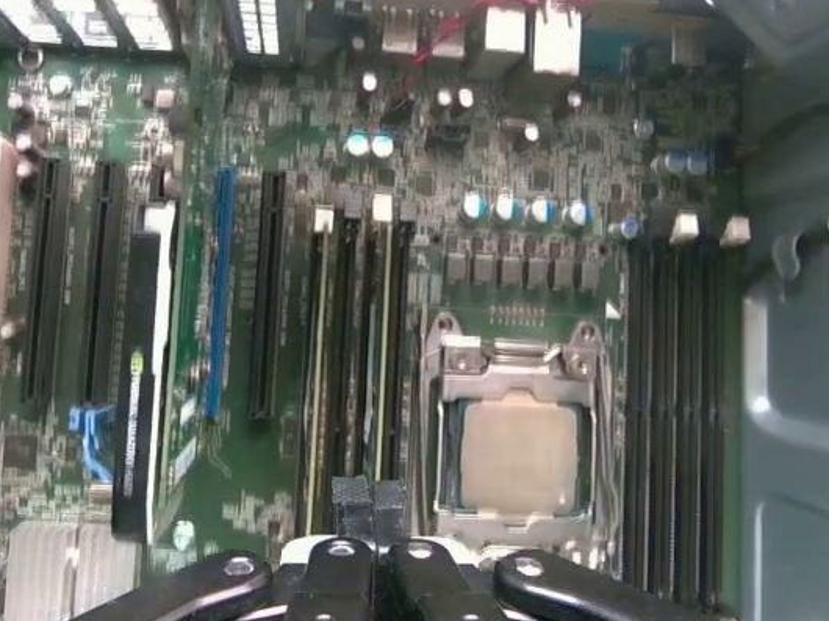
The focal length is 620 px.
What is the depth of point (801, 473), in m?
0.21
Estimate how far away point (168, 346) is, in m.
0.17
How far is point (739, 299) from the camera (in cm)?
24.5
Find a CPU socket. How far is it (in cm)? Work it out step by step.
Location: (510, 424)
Edges: (427, 430), (597, 437)
Size in the image = √((597 − 427)² + (437 − 430)²) = 170 px
Real size ≈ 6.5 cm
Distance = focal length × real size ÷ size in the image = 620 × 6.5 ÷ 170 = 23.7 cm
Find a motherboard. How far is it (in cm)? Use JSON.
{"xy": [226, 288], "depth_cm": 23.0}
